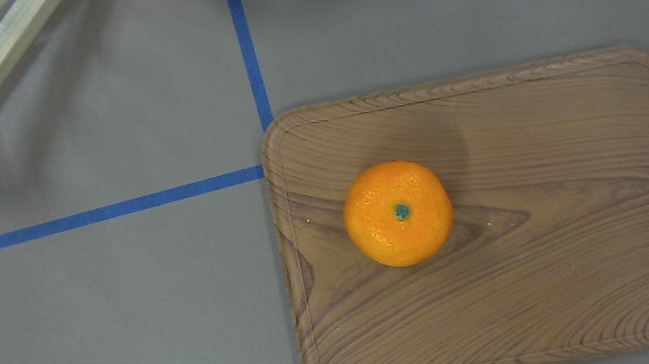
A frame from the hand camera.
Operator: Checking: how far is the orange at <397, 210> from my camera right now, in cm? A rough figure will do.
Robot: 33 centimeters.
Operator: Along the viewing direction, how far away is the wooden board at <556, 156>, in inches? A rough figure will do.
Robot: The depth is 15 inches.
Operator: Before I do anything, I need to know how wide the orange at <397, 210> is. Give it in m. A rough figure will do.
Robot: 0.07 meters, roughly.
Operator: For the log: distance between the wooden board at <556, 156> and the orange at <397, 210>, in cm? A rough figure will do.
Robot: Just about 14 centimeters.
